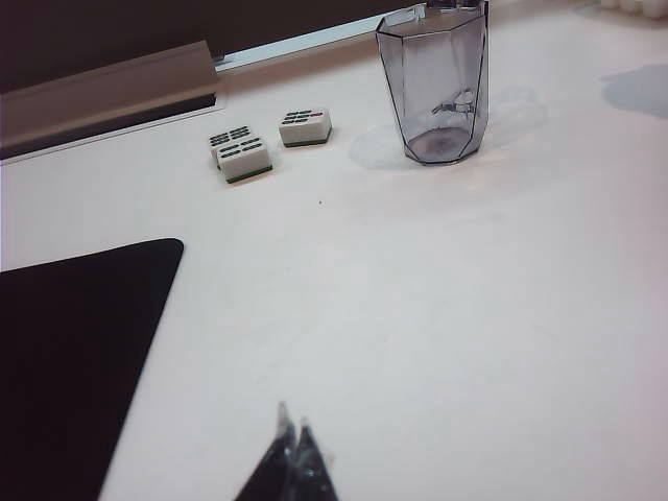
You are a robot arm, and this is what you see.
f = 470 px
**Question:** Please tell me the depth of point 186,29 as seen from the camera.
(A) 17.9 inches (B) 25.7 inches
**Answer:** B

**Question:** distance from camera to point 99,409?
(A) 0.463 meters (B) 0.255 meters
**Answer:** B

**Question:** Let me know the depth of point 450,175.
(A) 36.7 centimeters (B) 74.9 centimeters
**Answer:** A

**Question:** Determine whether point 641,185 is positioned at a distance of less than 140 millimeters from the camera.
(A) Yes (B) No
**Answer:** B

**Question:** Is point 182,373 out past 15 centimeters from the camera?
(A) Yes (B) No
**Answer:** A

